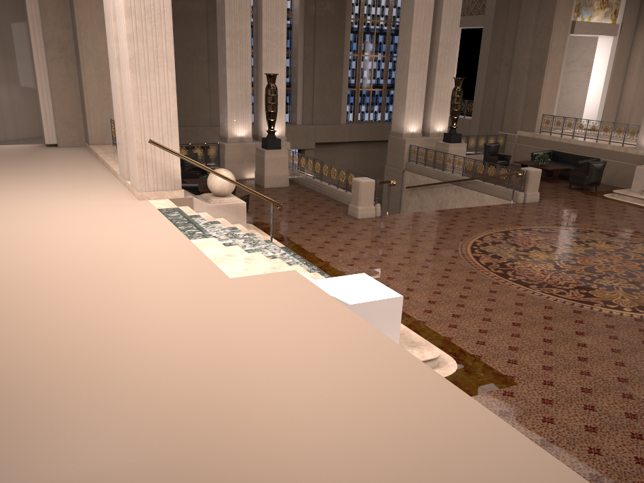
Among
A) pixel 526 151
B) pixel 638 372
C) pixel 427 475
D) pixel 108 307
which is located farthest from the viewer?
pixel 526 151

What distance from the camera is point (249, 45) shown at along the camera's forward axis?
16510mm

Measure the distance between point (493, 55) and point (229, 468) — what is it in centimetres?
2188

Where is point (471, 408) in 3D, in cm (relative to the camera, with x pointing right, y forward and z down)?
(103, 402, 114)

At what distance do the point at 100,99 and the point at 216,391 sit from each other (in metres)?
12.1

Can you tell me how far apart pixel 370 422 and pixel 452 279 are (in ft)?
19.8

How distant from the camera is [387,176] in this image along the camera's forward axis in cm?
2020

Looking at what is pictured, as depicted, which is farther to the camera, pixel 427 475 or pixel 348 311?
pixel 348 311

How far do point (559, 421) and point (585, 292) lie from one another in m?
4.09

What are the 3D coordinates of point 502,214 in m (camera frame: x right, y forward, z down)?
(4.15, 13.99, -0.60)

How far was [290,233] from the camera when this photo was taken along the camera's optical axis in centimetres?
1179

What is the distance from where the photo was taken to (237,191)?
15.4 m

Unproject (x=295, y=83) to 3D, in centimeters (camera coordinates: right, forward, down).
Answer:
(-107, 2483, -626)

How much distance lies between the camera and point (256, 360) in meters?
4.57

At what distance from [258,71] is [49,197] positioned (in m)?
8.75

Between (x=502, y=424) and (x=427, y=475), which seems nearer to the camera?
(x=427, y=475)

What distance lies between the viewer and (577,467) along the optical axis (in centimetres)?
495

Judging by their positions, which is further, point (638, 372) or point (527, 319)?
point (527, 319)

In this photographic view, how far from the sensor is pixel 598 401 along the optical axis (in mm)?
6023

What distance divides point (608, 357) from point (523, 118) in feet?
52.0

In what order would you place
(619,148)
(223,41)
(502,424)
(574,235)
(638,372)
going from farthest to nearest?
1. (619,148)
2. (223,41)
3. (574,235)
4. (638,372)
5. (502,424)

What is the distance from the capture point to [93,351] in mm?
4621

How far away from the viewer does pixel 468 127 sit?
24.1m
